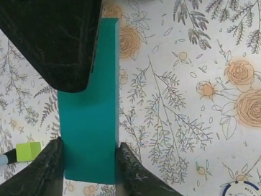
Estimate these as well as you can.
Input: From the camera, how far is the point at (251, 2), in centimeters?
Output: 35.4 centimeters, roughly.
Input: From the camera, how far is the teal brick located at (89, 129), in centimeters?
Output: 13.3 centimeters, roughly.
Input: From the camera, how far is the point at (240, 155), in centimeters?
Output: 34.3 centimeters, roughly.
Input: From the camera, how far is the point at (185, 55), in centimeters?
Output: 37.1 centimeters, roughly.
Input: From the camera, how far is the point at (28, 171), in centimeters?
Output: 9.9 centimeters, roughly.
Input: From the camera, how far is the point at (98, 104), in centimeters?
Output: 12.9 centimeters, roughly.
